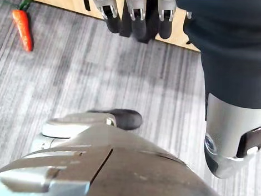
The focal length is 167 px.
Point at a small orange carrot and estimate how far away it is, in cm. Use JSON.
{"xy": [23, 31], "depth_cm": 59.3}
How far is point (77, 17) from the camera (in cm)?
64.3
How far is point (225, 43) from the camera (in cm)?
6.1
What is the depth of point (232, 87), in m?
0.07
